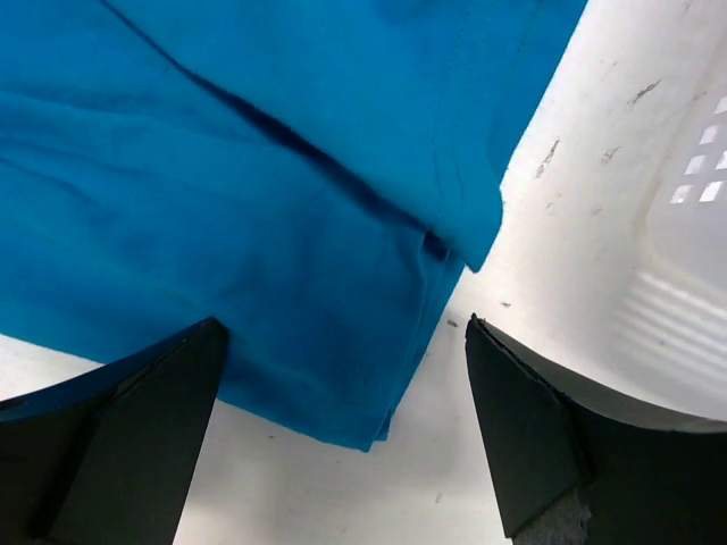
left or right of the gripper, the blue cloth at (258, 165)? left
